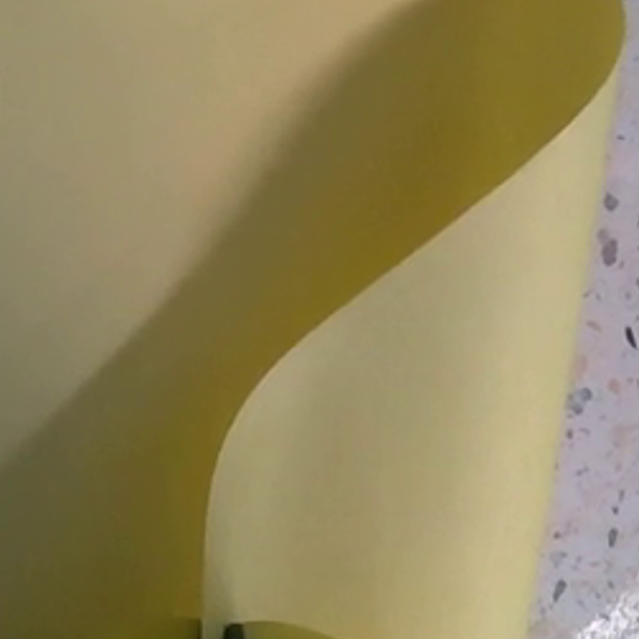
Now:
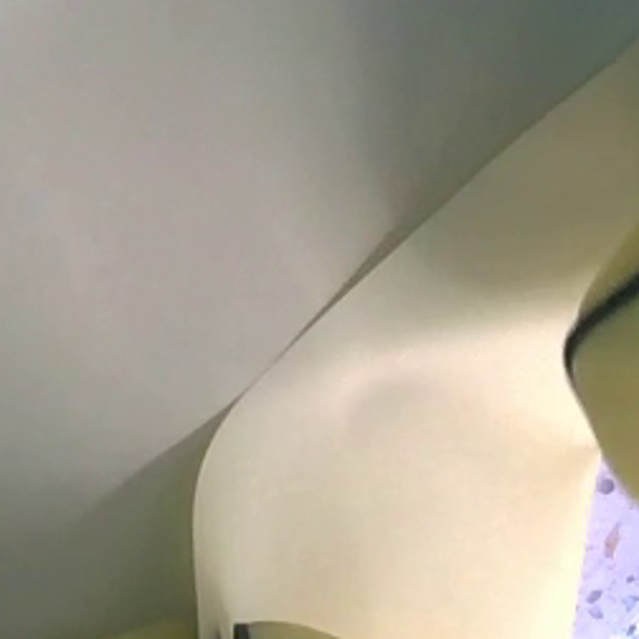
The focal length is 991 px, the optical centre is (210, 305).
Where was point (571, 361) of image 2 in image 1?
moved
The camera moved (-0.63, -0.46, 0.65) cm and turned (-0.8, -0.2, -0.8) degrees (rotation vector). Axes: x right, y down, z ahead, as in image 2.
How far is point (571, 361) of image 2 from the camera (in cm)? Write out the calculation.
Match in image 1: it moved, so can't triangulate
Depth ≈ 7.6 cm
